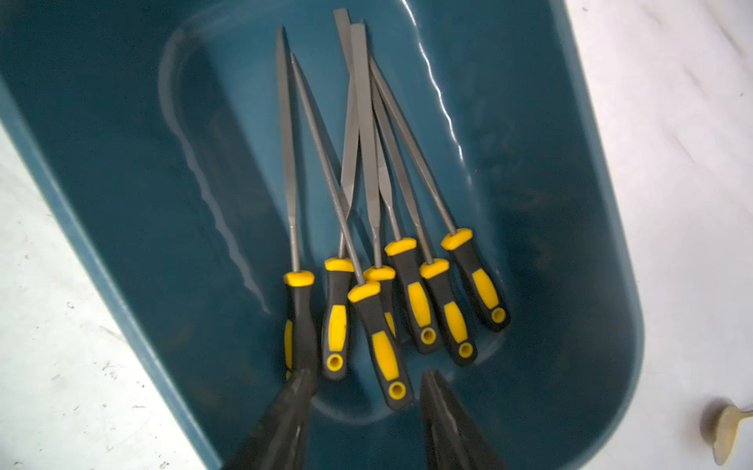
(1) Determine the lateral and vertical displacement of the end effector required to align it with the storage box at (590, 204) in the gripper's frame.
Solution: right 8.5 centimetres; up 5.3 centimetres
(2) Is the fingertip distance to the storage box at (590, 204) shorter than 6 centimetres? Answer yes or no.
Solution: no
